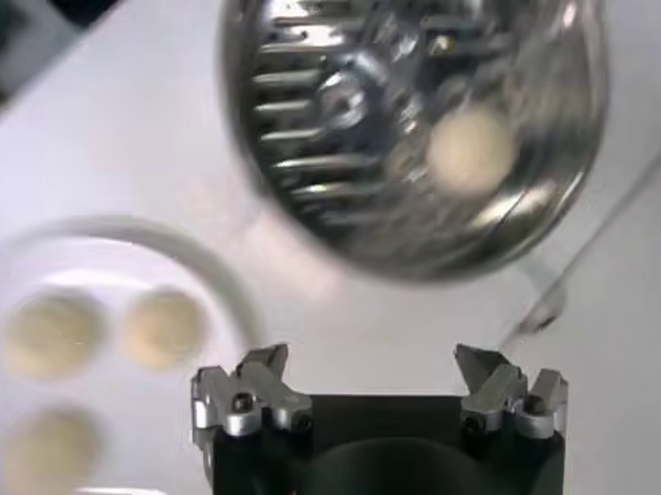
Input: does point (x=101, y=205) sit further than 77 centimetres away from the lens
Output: no
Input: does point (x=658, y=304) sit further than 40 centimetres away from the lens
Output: yes
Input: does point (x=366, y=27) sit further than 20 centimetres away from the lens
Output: yes
